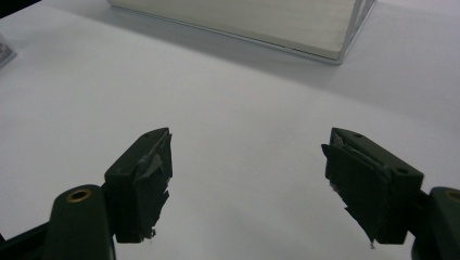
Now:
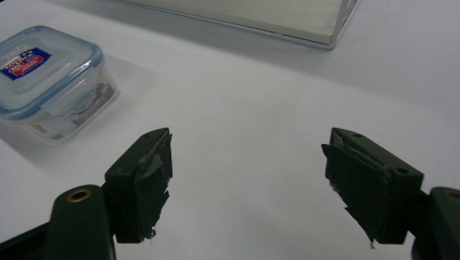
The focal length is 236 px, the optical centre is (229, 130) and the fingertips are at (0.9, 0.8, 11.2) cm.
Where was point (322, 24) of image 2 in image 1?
[331, 40]
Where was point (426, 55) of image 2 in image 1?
[431, 73]
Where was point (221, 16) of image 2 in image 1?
[234, 30]
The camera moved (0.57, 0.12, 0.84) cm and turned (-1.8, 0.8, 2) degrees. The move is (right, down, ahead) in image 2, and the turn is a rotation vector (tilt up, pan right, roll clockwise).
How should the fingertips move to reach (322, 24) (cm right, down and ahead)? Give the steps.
Same point in image 1: (331, 40)
Lens distortion: small
With the camera's turn undone = (331, 40) rotated by (1.8, -0.8, -2) degrees = (325, 28)
Disparity in y = 28 − 24 = 4 px, too small to triangulate
Estimated depth ≈ 23.7 cm
Right of the camera ≈ 9.5 cm
Down from the camera ≈ -10.8 cm
From the fingertips = (right, down, depth) − fingertips = (9.5, -10.8, 23.7) − (0.9, 0.8, 11.2) = (8.6, -11.6, 12.5) cm
Would the fingertips close on that exact spot? no
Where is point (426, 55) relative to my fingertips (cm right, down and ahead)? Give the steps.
Same point in image 1: (431, 73)
Lens distortion: small
With the camera's turn undone = (431, 73) rotated by (1.8, -0.8, -2) degrees = (425, 59)
Disparity in y = 59 − 55 = 4 px, too small to triangulate
Estimated depth ≈ 21.3 cm
Right of the camera ≈ 18.0 cm
Down from the camera ≈ -6.8 cm
From the fingertips = (right, down, depth) − fingertips = (18.0, -6.8, 21.3) − (0.9, 0.8, 11.2) = (17.1, -7.6, 10.1) cm
Would the fingertips close on that exact spot? no
